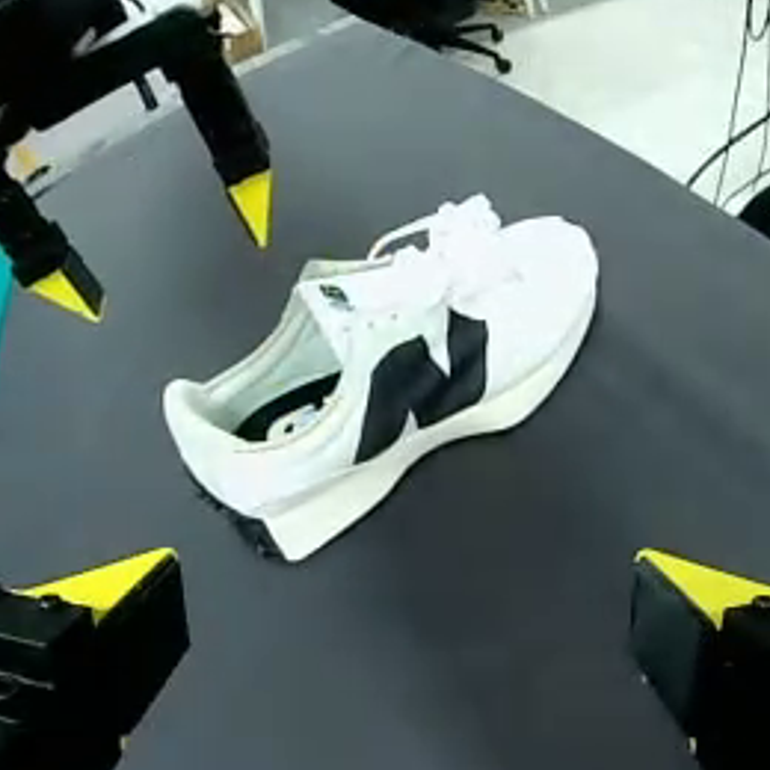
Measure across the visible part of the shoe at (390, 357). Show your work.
Real span ≈ 12.4 cm
Endpoints: (330, 262), (444, 442)
Span in the image = √((444 - 330)² + (442 - 262)²) = 213 px
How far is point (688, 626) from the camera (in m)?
0.09
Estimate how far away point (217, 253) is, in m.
0.62
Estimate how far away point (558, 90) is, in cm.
226.4
